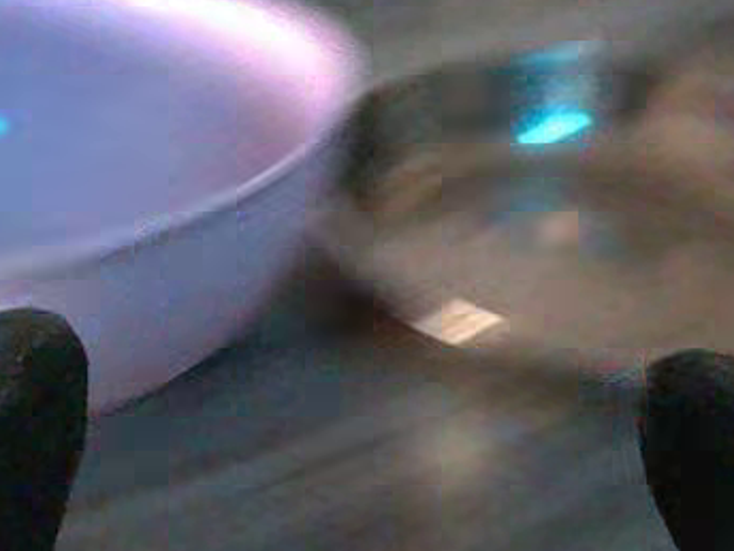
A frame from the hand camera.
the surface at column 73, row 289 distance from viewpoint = 4.9 inches
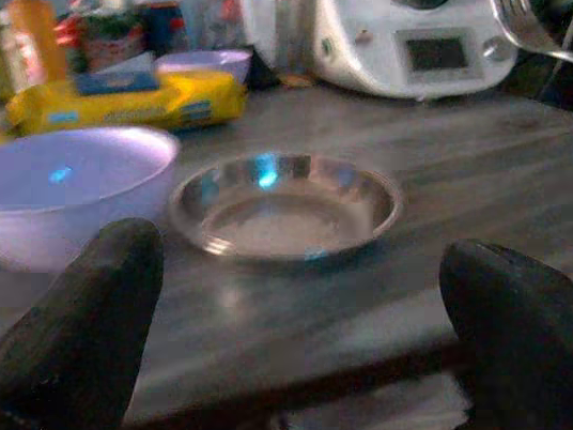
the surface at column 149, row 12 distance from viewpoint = 26.5 inches
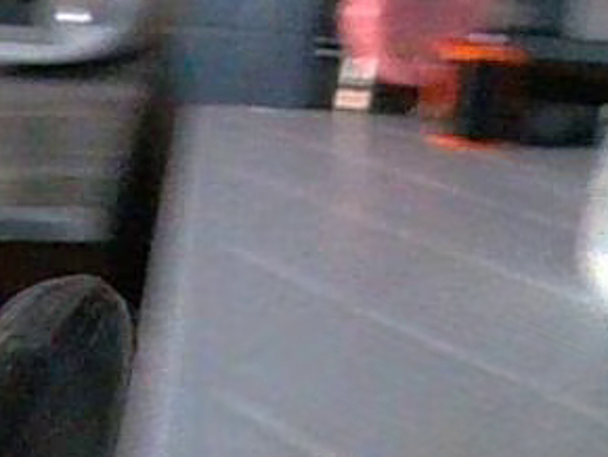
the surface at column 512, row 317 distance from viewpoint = 16.8 inches
